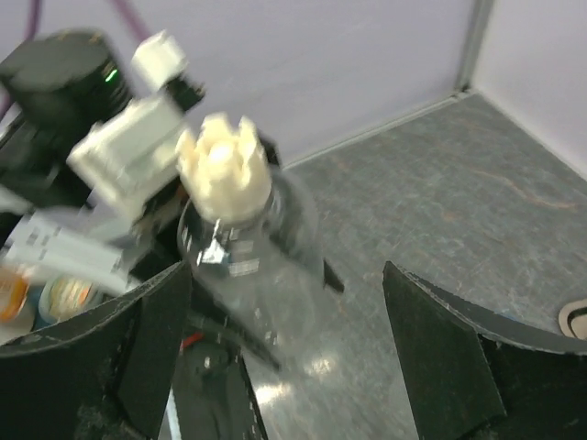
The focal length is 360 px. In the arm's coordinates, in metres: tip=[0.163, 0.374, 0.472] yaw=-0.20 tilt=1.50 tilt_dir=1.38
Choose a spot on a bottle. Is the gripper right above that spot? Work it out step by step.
Bottle: pixel (249, 243)
Going straight down, the gripper lands at: (289, 278)
Offset right in the image: about -0.014 m
Offset up in the image: about 0.008 m
Image right, in the arm's axes = (cos(yaw), sin(yaw)) = (cos(-0.20), sin(-0.20)) = (0.980, -0.199)
Image up, in the arm's axes = (-sin(yaw), cos(yaw)) = (0.199, 0.980)
Move = offset right * image right + offset up * image up = -0.014 * (0.980, -0.199) + 0.008 * (0.199, 0.980) = (-0.012, 0.011) m
Goal = tip + move = (0.163, 0.374) + (-0.012, 0.011) = (0.151, 0.385) m
Length of the move = sqrt((-0.012)^2 + 0.011^2) = 0.016 m
Lined up (within 0.02 m)? 0.016 < 0.02, so yes
